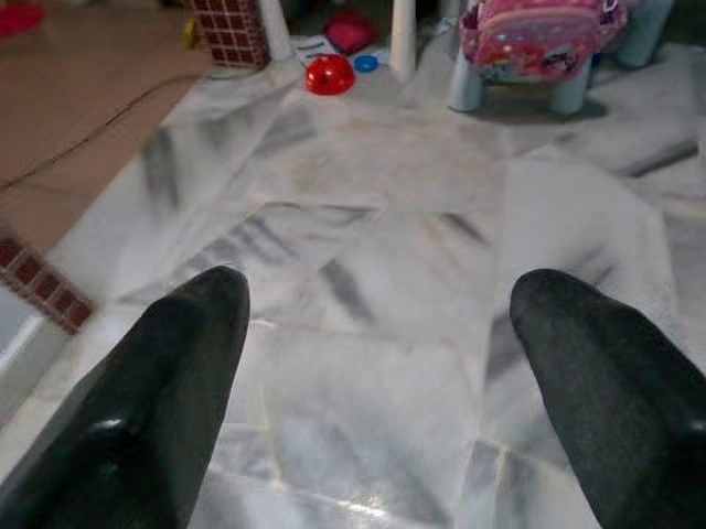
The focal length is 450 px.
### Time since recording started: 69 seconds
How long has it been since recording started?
69 seconds

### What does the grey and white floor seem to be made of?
It seems to be made of marble or marble-look tiles.

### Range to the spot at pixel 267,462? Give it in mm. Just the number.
728

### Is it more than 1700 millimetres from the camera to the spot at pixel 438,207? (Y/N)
N.

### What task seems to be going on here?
No clear task is under way; the open gripper is pointed at a mostly bare patch of floor.

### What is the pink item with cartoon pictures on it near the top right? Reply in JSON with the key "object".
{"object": "bag"}

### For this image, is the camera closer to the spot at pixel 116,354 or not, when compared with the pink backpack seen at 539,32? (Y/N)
Y.

